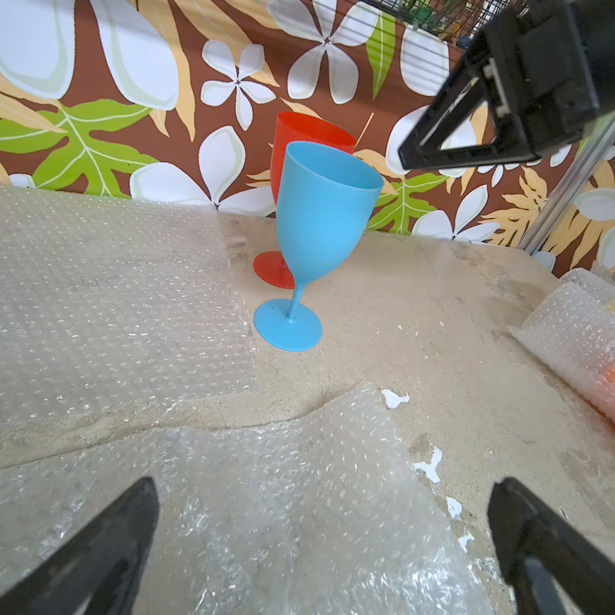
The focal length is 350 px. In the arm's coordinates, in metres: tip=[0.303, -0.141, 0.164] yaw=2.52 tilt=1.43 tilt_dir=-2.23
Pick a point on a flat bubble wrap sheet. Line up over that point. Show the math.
Flat bubble wrap sheet: at (263, 511)
Going straight down, the gripper lands: below the image
Error right in the image ~ 0.001 m
Error up in the image ~ 0.065 m
Image right, in the arm's axes = (cos(yaw), sin(yaw)) = (cos(2.52), sin(2.52)) = (-0.813, 0.582)
Image up, in the arm's axes = (-sin(yaw), cos(yaw)) = (-0.582, -0.813)
Move = error right * image right + error up * image up = 0.001 * (-0.813, 0.582) + 0.065 * (-0.582, -0.813) = (-0.039, -0.052) m
Goal = tip + move = (0.303, -0.141) + (-0.039, -0.052) = (0.264, -0.193) m
Distance to move = sqrt((-0.039)**2 + (-0.052)**2) = 0.065 m
Lined up before the move (within 0.02 m)? 0.065 >= 0.02, so no
